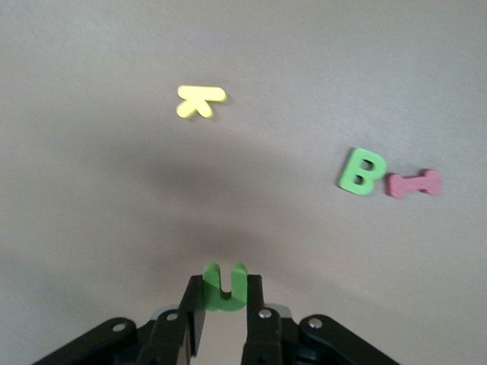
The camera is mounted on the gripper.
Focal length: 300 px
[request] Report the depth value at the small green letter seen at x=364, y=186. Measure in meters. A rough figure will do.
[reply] 0.21
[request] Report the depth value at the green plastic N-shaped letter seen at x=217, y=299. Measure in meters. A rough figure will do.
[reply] 0.15
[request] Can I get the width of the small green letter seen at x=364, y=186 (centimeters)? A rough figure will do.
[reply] 2
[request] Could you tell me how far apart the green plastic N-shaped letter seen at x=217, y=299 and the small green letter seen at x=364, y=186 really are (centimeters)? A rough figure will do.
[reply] 13
